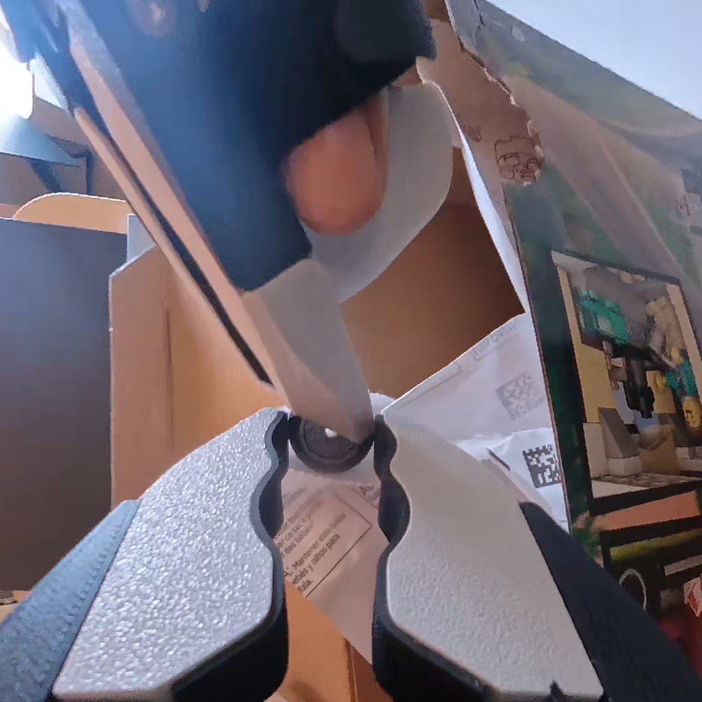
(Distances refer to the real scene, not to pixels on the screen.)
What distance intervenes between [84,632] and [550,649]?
64mm

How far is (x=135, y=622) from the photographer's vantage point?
6.4 cm

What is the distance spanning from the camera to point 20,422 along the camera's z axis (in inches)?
14.71

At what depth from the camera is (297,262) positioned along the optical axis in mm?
92

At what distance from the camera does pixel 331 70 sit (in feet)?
0.271

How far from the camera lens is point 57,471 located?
0.376 m

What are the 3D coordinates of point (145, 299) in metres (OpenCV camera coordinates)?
(-0.084, -0.018, 0.211)

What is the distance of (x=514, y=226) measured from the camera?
11.8 centimetres

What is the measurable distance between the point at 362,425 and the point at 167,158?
69 mm

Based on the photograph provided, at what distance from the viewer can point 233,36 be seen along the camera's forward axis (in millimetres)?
79

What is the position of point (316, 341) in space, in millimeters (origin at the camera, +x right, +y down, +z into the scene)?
(-7, -1, 102)

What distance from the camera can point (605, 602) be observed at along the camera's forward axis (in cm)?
7.1

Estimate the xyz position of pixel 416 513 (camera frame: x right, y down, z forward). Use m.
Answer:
(0.012, 0.030, 0.088)

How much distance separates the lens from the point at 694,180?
7.01 inches
